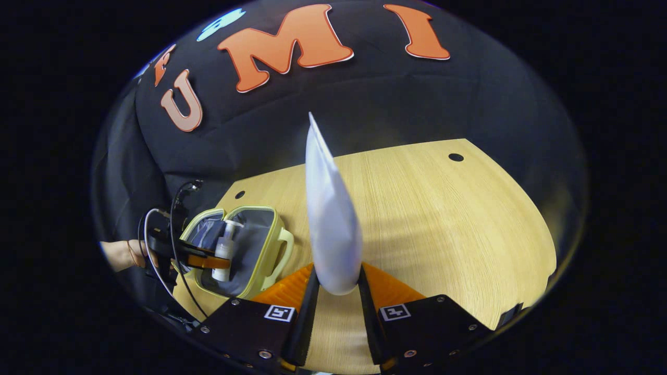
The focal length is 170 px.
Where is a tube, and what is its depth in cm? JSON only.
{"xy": [331, 219], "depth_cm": 10.2}
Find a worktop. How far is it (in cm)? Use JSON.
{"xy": [443, 229], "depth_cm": 29.8}
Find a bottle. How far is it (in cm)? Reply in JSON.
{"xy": [223, 249], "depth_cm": 32.7}
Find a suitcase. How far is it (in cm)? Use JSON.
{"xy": [261, 261], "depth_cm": 28.2}
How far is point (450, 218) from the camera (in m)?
0.31
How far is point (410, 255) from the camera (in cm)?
28.2
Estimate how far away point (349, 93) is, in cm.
41.0
